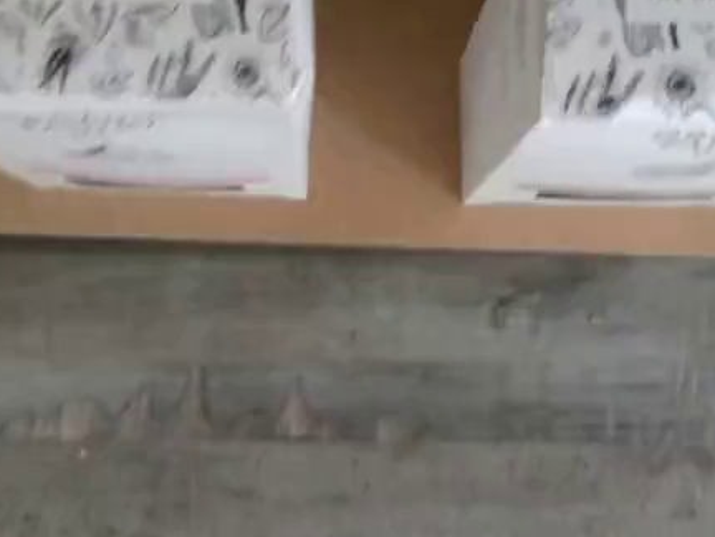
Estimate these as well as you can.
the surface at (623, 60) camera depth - 26 cm
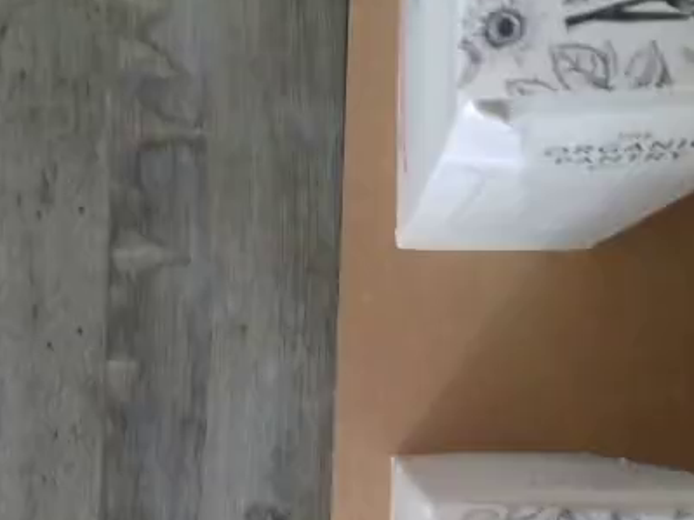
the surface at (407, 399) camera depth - 35 cm
